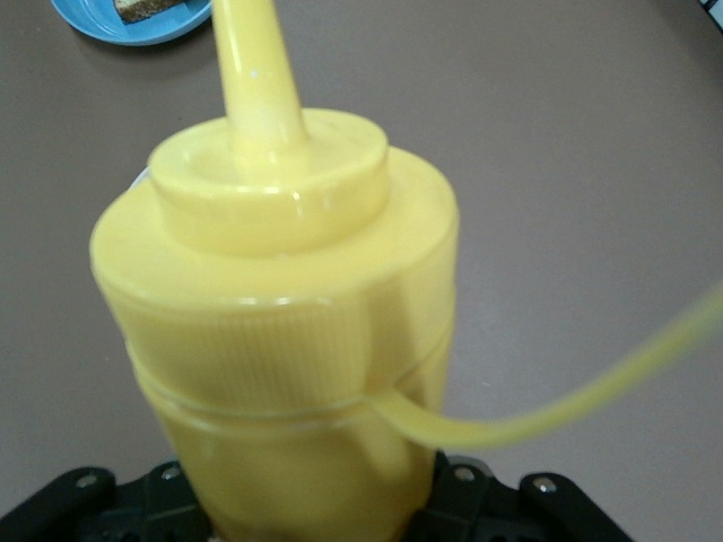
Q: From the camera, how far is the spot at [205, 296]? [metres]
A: About 0.072 metres
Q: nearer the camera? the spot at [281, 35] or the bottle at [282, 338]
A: The bottle at [282, 338]
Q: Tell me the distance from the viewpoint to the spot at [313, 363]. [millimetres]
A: About 80 millimetres
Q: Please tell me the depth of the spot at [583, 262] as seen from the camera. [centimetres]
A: About 35.4 centimetres
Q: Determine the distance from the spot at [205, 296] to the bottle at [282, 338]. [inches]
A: About 0.6 inches
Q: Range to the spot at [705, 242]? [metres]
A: About 0.349 metres
